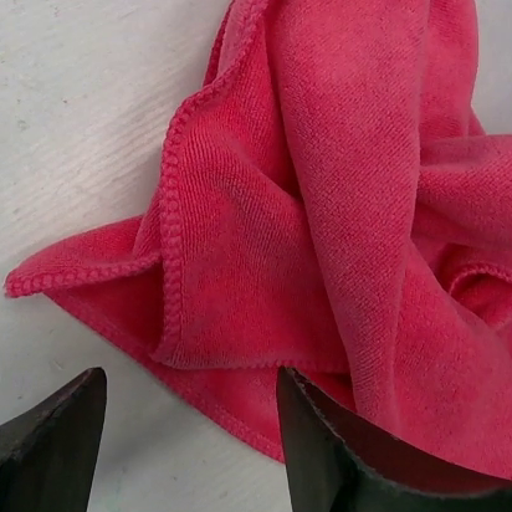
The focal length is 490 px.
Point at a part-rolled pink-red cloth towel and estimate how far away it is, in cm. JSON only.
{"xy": [339, 229], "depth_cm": 15.6}
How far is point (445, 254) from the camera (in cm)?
21.3
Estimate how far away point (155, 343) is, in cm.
18.3
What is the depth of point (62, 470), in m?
0.103
